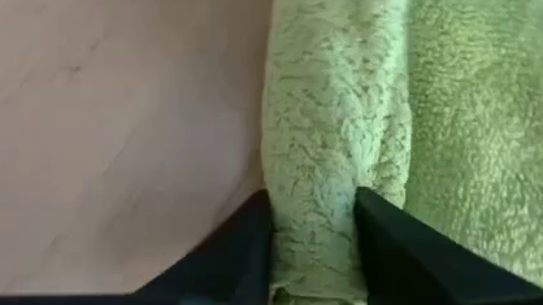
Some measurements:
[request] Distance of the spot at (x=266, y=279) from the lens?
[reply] The spot at (x=266, y=279) sits about 89 millimetres away.
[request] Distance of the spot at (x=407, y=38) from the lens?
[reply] The spot at (x=407, y=38) sits about 111 millimetres away.
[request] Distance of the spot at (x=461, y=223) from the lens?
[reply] The spot at (x=461, y=223) sits about 110 millimetres away.
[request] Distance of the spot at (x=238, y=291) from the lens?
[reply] The spot at (x=238, y=291) sits about 61 millimetres away.
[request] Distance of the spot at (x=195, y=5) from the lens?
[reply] The spot at (x=195, y=5) sits about 116 millimetres away.
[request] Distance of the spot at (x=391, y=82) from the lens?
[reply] The spot at (x=391, y=82) sits about 102 millimetres away.
